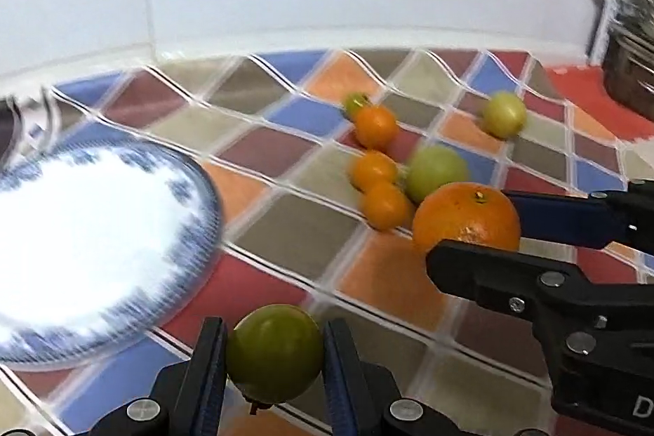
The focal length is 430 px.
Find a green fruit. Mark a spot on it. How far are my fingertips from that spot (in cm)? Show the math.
Where the fingertips would meet: at (273, 332), depth ≈ 13.1 cm
Green fruit: at (276, 352), depth ≈ 10.1 cm
Forward = object depth − fingertip depth = 10.1 − 13.1 = -3.0 cm
Right of the fingertips ≈ 0.1 cm
Down from the fingertips ≈ -0.3 cm
Total distance = √(forward² + right² + down²) = √((-3.0)² + 0.1² + (-0.3)²) = 3.0 cm
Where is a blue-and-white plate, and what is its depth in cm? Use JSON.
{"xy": [89, 241], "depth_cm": 26.8}
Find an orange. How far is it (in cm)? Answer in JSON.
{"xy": [475, 213], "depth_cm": 14.4}
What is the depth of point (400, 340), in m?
0.220
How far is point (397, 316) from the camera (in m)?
0.232
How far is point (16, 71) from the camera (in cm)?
37.2
